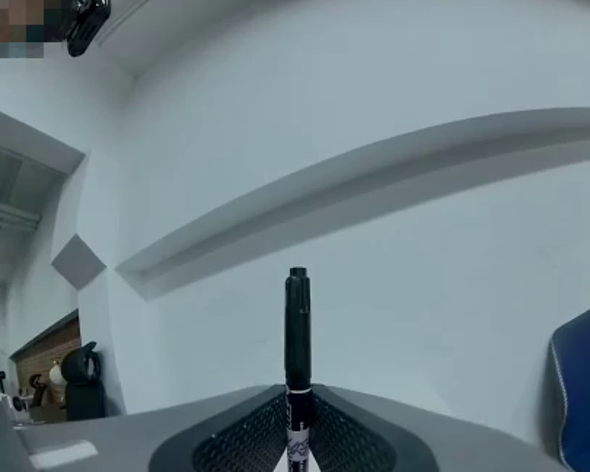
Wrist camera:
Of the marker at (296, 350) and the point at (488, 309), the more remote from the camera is the point at (488, 309).
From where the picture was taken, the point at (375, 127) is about 59.5 cm away.
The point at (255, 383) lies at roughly 63.7 cm from the camera.
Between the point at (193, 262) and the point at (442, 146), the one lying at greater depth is the point at (193, 262).
